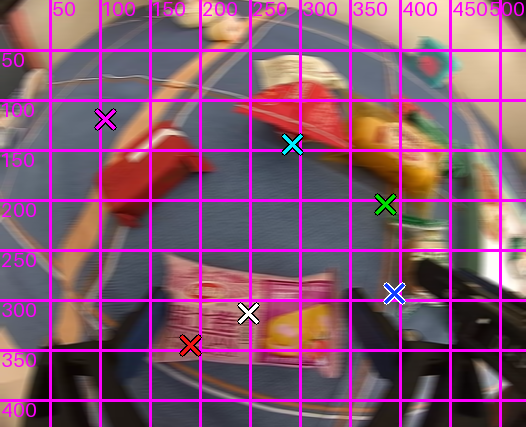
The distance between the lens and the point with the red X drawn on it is 9 centimetres.
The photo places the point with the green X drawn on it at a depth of 16 centimetres.
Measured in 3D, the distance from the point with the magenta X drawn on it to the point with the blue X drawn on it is 30 centimetres.
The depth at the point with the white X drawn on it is 10 centimetres.
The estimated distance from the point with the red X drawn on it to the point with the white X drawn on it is 3 centimetres.
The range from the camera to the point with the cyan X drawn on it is 17 centimetres.
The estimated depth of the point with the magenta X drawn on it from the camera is 16 centimetres.
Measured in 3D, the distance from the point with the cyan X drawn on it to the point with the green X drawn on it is 9 centimetres.
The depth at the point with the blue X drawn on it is 13 centimetres.
